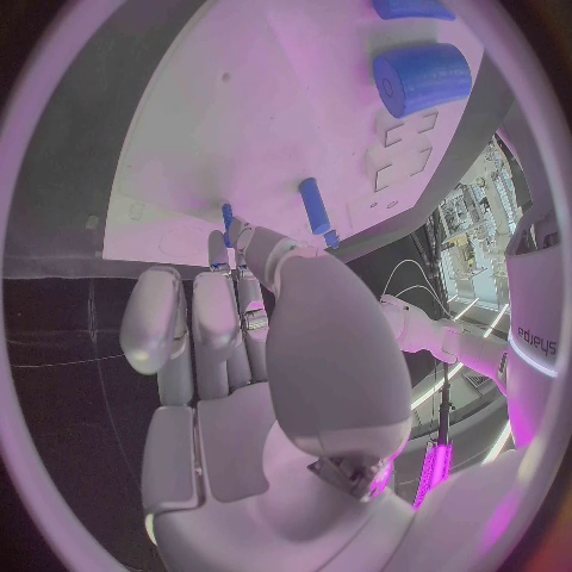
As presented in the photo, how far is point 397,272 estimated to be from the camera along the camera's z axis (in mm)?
643

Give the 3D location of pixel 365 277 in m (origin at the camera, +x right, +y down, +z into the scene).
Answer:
(0.400, -0.031, 0.693)

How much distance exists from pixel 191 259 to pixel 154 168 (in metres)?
0.156

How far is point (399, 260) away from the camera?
0.638m

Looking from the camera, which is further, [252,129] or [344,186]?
[344,186]

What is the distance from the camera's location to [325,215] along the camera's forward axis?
0.399 ft

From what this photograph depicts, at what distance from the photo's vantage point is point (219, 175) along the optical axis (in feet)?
0.339

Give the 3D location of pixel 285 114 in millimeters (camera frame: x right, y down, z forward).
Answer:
(3, -84, 77)

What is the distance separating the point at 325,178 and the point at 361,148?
0.140 feet

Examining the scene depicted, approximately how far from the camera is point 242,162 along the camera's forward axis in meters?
0.101

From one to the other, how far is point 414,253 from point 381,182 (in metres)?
0.726

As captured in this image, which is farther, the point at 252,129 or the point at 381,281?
the point at 381,281

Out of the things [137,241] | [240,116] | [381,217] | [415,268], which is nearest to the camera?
[240,116]

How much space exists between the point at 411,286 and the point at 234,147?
2.804 ft

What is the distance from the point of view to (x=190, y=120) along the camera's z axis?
0.061 m

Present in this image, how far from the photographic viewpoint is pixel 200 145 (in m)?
0.077

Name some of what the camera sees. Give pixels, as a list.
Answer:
- small blue peg [228,221]

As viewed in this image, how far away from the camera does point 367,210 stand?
227 millimetres
